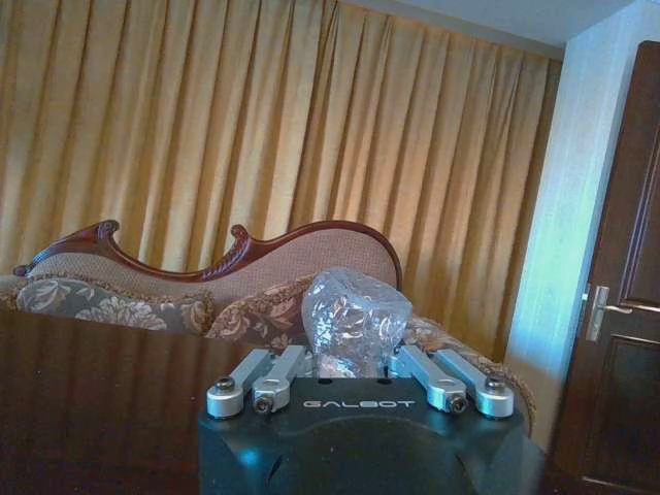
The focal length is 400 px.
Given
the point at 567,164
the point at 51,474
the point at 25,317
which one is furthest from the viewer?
the point at 567,164

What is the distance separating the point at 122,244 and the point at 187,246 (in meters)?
0.354

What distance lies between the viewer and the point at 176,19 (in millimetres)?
2226

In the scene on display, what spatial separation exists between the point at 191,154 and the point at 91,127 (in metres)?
0.550

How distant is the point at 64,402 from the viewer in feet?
1.387

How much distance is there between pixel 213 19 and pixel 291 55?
1.536 ft

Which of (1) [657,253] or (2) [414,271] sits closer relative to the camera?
(1) [657,253]

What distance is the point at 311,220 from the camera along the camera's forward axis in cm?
242.1

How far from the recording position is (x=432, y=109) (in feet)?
8.166

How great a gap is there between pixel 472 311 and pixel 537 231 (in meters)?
0.726

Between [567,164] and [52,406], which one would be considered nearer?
[52,406]

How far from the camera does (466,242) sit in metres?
2.577

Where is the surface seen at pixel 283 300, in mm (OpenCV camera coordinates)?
(-169, 205, 1625)

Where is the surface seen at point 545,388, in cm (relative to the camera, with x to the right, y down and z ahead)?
(102.5, 64.8, 186.3)

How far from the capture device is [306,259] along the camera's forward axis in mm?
1832

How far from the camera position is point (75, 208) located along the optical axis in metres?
2.222

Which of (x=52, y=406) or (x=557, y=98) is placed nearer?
(x=52, y=406)

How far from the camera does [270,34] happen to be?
2.304m

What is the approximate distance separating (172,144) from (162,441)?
84.83 inches

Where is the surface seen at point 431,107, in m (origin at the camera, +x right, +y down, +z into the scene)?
(0.658, -0.879, 2.488)

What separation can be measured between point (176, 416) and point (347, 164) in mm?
2161

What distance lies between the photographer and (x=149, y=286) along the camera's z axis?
171.6 cm

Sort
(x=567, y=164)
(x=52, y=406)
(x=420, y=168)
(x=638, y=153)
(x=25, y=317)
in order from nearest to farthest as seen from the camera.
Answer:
1. (x=52, y=406)
2. (x=25, y=317)
3. (x=638, y=153)
4. (x=567, y=164)
5. (x=420, y=168)
